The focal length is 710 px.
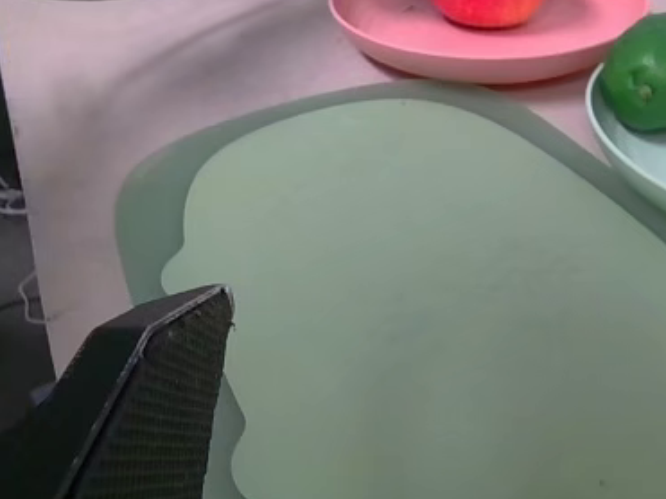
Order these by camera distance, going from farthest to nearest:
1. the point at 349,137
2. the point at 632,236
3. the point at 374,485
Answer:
the point at 349,137, the point at 632,236, the point at 374,485

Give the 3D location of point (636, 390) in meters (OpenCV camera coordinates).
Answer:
(0.098, 0.046, 0.220)

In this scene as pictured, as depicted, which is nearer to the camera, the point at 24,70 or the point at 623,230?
the point at 623,230

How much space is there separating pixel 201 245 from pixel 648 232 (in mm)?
183

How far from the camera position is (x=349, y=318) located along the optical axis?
0.852ft

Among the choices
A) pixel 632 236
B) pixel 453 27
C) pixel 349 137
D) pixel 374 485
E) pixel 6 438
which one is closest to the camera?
pixel 6 438

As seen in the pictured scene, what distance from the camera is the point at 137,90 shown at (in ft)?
1.380

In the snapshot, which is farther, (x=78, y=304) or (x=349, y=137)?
(x=349, y=137)

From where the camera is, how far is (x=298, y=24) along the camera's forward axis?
468mm

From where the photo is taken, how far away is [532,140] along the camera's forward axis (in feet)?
1.099

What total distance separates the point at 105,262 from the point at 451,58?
0.668ft

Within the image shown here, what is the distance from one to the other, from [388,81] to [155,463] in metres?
0.346

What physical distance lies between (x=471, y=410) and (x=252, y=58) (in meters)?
0.287

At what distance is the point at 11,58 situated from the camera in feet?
1.552

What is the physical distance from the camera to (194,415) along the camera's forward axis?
87 mm

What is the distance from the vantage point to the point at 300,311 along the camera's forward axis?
265 mm

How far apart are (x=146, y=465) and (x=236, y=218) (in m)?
0.244

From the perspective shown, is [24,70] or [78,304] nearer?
[78,304]

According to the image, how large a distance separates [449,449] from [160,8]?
0.407 meters

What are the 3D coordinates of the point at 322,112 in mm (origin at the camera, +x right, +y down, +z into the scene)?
(-5, -72, 373)

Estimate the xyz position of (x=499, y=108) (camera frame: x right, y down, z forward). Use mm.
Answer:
(86, -73, 361)

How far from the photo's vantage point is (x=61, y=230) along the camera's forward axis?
32.2 centimetres

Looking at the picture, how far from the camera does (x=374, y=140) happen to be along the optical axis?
34.9 cm
